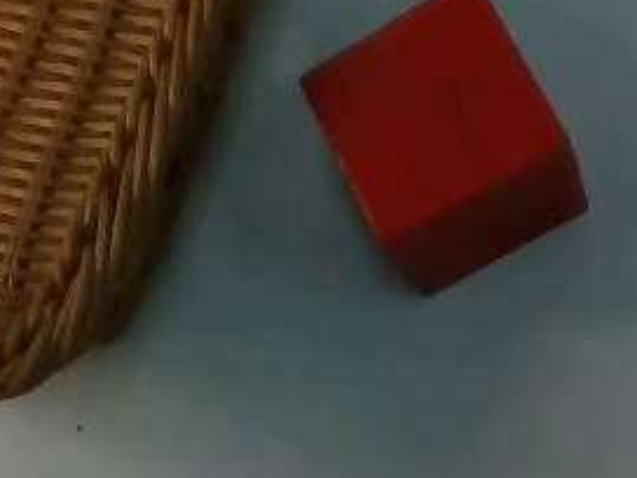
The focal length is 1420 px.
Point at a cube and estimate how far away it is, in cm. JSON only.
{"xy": [446, 134], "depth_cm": 32.6}
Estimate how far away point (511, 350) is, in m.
0.361
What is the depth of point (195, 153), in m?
0.401
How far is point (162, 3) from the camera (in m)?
0.406
